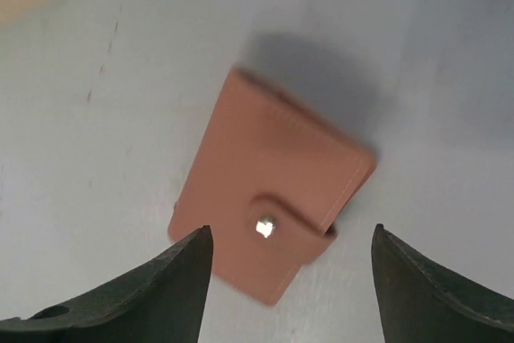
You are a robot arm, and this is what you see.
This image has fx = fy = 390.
How far to the left or right of where the gripper is pointing is the card holder at pixel (279, 173)?
-> Left by 5 millimeters.
How far does the card holder at pixel (279, 173) lie from the point of view of this shot?
A. 171 millimeters B. 121 millimeters C. 86 millimeters
-> A
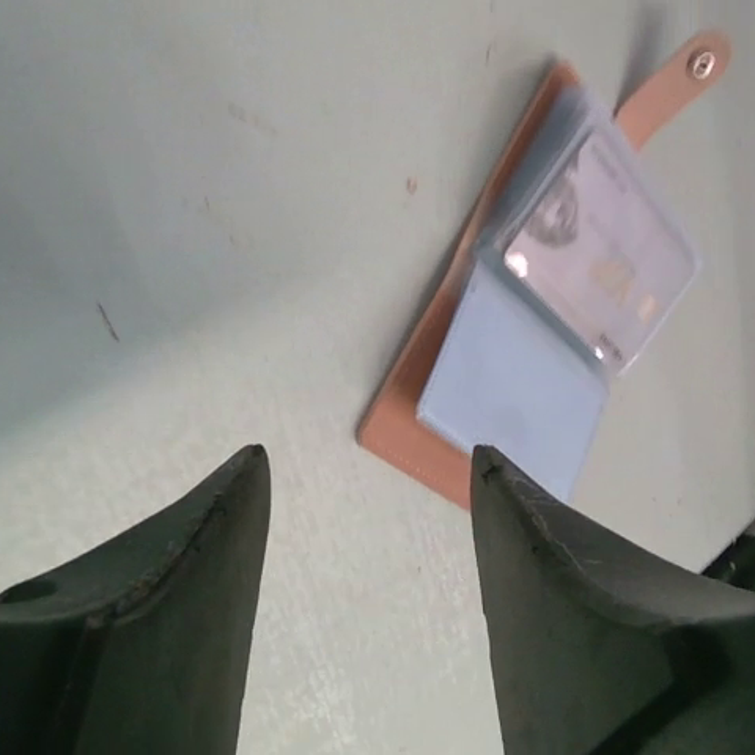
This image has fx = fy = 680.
How far to the left or right of where the gripper is pointing is the pale VIP card at pixel (601, 258)?
A. left by 85 millimeters B. right by 85 millimeters
-> B
How far does the pale VIP card at pixel (601, 258) lie from the point of view of this shot?
A. 403 millimeters B. 250 millimeters C. 1049 millimeters D. 650 millimeters
-> B
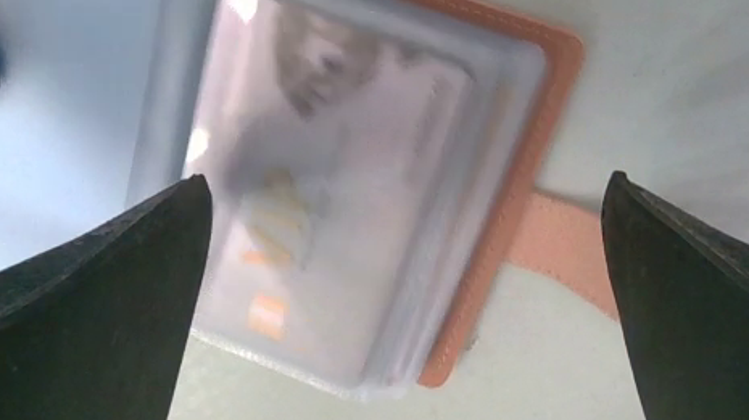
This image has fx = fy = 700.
How far to the left or right of where the gripper is pointing is the pale VIP credit card at pixel (332, 103)?
-> Left by 15 millimeters.
How far does the pale VIP credit card at pixel (332, 103) lie from the point of view of this shot?
A. 98 millimeters B. 65 millimeters C. 148 millimeters
-> C
